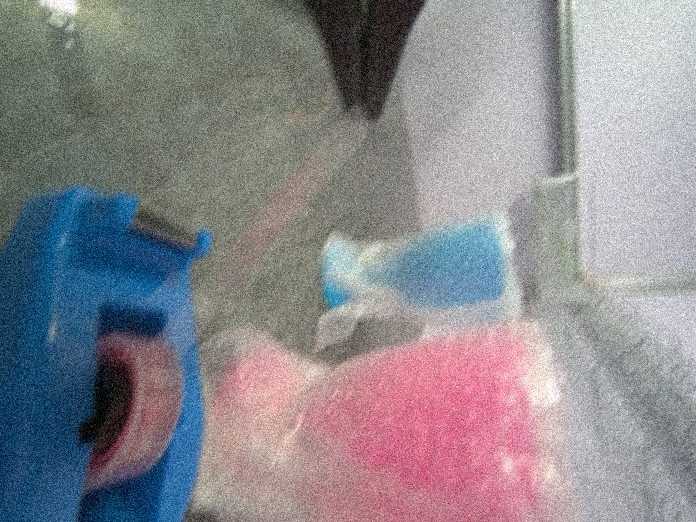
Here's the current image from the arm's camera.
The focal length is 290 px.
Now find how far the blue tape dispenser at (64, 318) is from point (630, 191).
98.6 centimeters.
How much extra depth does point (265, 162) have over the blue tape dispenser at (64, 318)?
14.7 centimeters.
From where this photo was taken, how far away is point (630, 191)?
67.2 centimeters.
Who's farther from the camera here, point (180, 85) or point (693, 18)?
Point (693, 18).
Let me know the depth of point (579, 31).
63.0 centimeters.
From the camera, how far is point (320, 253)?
30.2 centimeters.
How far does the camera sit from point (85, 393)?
8.9 centimeters.
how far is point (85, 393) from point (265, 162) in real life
18.7 centimeters.
